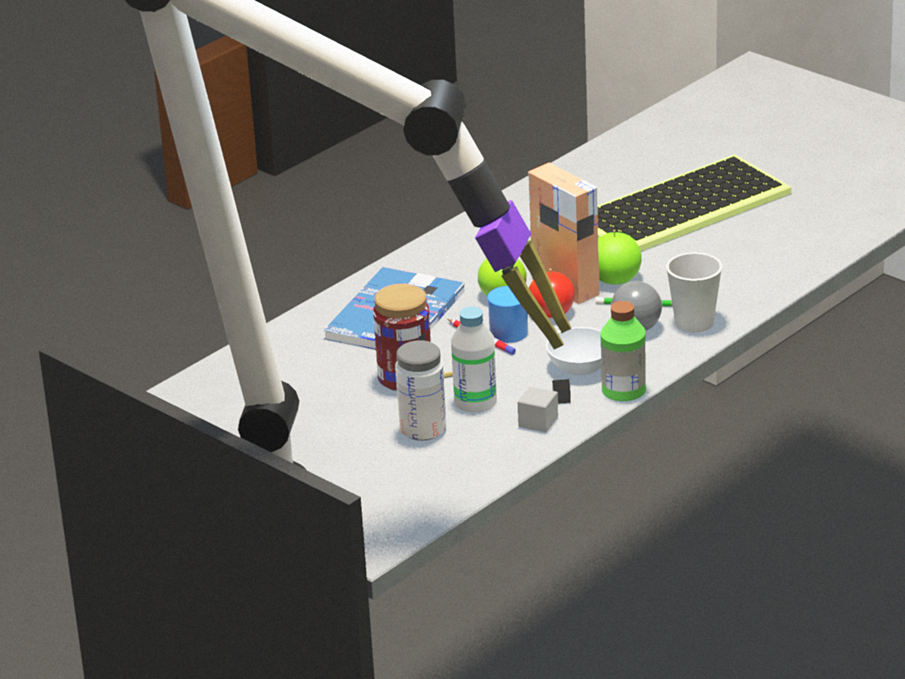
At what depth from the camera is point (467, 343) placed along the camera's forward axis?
372.1 centimetres

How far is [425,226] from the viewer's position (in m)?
6.05

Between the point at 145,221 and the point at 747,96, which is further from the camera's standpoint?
the point at 145,221

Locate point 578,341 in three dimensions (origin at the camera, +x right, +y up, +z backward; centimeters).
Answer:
(16.6, -0.2, -387.3)

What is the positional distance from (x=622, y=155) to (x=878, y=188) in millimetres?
387

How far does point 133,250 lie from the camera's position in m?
6.02

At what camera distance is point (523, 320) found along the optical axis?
3.90m

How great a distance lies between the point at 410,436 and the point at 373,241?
2322mm

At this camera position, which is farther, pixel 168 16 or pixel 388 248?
pixel 388 248

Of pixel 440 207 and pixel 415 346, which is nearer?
pixel 415 346

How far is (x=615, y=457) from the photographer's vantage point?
17.331ft

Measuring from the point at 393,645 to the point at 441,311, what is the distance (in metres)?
1.02

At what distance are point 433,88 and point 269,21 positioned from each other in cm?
21.1

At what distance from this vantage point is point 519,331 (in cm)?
390.6

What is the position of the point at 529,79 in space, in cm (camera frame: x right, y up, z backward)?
(17.3, 58.7, -661.9)

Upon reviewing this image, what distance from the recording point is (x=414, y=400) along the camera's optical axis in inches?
144.87

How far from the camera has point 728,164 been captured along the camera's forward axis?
4283 millimetres
